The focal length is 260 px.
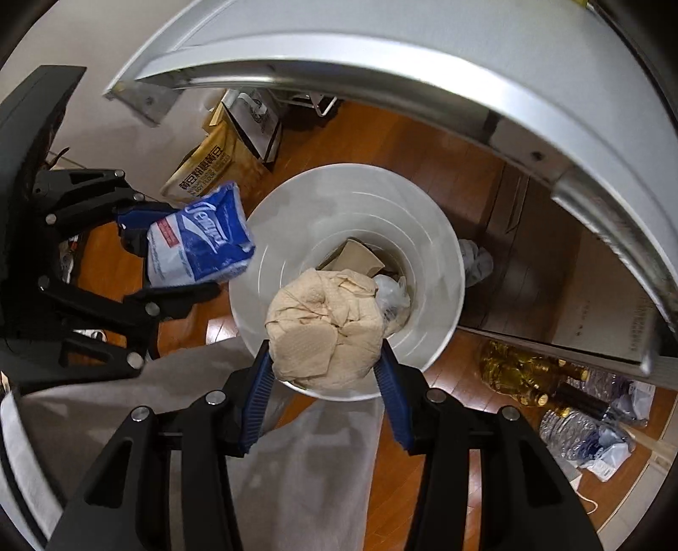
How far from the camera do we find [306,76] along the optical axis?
0.244ft

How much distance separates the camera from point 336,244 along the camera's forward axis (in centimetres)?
46.0

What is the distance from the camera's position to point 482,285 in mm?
654

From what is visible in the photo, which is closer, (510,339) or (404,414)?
(404,414)

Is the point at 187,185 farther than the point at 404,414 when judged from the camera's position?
Yes

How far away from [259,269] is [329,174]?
6.24 inches

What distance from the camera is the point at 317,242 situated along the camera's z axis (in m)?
0.44

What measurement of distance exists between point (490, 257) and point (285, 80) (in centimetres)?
72.5

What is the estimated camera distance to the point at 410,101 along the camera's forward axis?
66 mm

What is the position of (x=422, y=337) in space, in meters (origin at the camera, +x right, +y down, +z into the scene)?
(0.118, 0.064, 0.302)

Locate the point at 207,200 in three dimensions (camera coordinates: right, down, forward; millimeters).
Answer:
(-71, -51, 140)

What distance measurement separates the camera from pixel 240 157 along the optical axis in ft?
2.21

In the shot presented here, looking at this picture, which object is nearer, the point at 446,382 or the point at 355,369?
the point at 355,369

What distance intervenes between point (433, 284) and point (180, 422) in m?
0.32

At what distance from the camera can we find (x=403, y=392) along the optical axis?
79 millimetres

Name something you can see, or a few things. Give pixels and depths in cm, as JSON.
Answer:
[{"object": "flour sack", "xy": [204, 170], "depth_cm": 61.1}, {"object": "crumpled beige paper wad", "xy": [324, 326], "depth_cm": 10.5}]

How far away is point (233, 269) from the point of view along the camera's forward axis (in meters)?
0.14

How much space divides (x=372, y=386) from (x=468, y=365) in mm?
557
